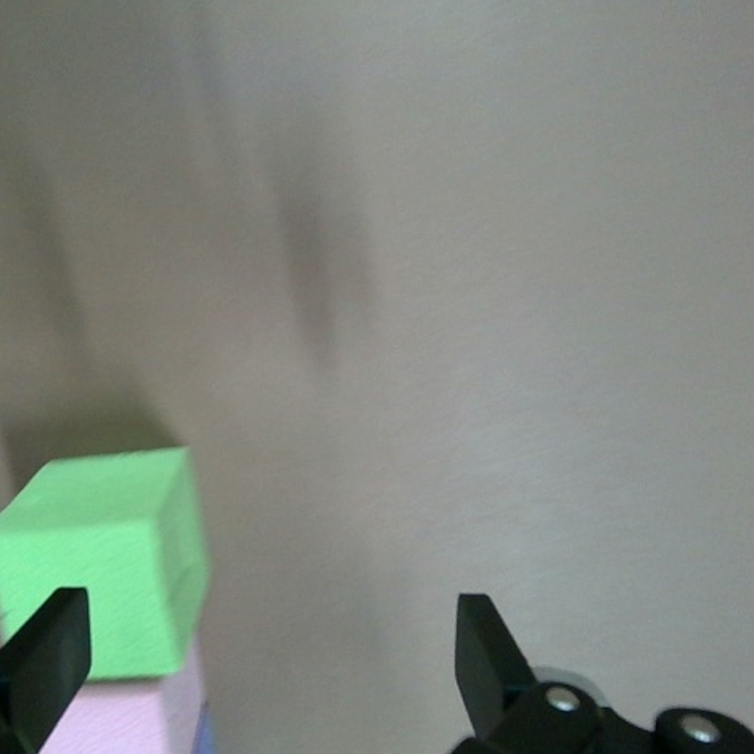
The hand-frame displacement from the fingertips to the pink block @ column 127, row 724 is 5.6 cm left, 6.2 cm down and 5.2 cm forward.
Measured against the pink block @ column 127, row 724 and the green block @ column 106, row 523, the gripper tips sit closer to the green block.
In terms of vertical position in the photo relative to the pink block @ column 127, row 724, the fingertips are further up.
